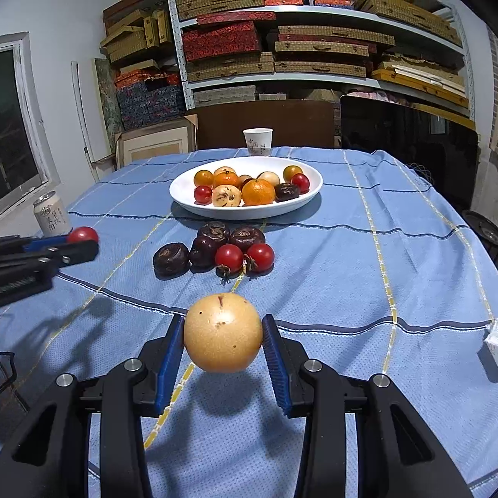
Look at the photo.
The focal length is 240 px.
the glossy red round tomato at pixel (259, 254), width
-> 2.8 cm
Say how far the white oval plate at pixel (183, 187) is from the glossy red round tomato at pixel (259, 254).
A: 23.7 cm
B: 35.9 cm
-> A
